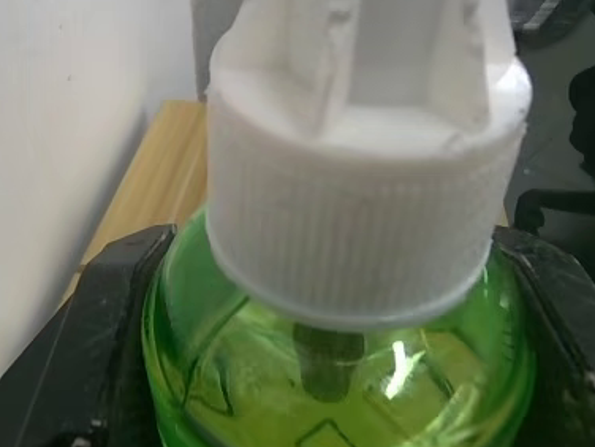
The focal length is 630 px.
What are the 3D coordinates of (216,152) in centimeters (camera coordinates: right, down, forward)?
(-0.8, -0.7, 6.0)

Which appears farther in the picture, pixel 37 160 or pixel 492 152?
pixel 37 160

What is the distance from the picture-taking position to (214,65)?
0.060 metres

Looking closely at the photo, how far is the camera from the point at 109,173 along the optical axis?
529mm

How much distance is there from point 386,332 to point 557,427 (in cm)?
2.1

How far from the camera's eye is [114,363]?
0.202 ft

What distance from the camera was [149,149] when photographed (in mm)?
526

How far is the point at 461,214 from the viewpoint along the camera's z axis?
0.057 metres

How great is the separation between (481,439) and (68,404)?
0.136ft

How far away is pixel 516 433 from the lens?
7.1 centimetres

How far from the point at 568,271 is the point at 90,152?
1.518 feet

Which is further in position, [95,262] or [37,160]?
[37,160]

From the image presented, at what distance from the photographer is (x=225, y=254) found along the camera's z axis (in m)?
0.063

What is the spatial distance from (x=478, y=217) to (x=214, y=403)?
0.032 meters

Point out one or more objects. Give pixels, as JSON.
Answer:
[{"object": "bottle", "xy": [339, 427]}]

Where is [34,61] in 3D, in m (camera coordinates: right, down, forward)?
(-0.172, -0.106, 0.394)

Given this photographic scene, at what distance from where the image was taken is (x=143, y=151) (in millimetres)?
525

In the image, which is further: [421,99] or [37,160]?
[37,160]
